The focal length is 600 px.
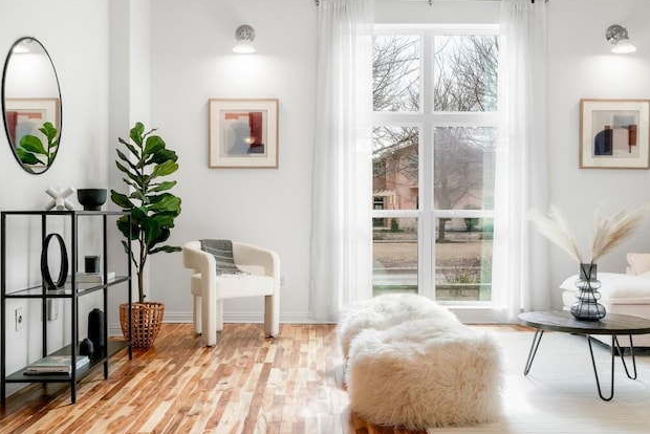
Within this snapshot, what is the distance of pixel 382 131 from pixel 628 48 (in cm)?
222

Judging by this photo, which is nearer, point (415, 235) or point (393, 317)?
point (393, 317)

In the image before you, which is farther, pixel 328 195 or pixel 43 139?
pixel 328 195

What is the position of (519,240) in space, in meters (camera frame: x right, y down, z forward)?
(1.70, 0.21, 5.27)

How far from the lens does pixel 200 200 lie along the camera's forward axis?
5.30 m

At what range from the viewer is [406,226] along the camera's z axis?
5429 millimetres

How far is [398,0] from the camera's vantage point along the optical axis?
533 centimetres

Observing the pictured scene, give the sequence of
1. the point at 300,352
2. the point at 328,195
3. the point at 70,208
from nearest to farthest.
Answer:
the point at 70,208, the point at 300,352, the point at 328,195

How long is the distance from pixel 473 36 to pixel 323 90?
4.88ft

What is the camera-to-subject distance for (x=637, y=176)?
540 centimetres

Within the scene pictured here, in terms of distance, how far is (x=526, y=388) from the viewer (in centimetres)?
328

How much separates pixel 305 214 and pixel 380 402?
2.79 metres

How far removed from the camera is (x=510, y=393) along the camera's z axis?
317 centimetres

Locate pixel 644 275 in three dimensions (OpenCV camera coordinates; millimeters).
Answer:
(2494, 455, 4698)

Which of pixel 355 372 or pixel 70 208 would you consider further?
pixel 70 208

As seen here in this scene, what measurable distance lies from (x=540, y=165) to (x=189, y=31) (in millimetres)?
3306

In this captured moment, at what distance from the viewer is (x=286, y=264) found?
210 inches

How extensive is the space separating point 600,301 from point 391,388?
2235 millimetres

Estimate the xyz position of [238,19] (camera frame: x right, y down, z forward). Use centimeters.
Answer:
(-76, -174, 531)

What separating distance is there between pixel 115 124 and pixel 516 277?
3.58m

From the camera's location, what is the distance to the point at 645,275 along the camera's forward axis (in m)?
4.67

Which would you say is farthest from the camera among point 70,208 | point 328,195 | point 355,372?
point 328,195

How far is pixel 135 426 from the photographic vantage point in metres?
2.71
